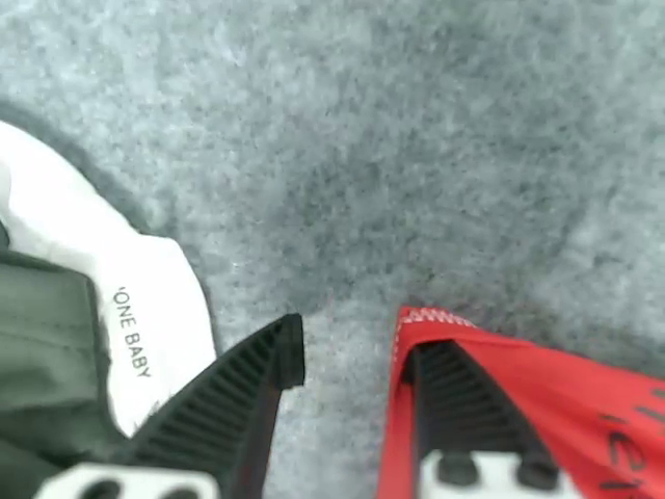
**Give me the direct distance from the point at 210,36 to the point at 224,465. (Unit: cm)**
approx 11 cm

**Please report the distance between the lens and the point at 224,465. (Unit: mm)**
Estimated at 80 mm.

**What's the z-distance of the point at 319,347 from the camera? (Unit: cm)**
About 15 cm from the camera.

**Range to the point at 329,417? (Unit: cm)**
Depth: 15 cm.

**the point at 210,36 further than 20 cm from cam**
no

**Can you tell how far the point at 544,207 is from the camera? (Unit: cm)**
It's roughly 14 cm from the lens.

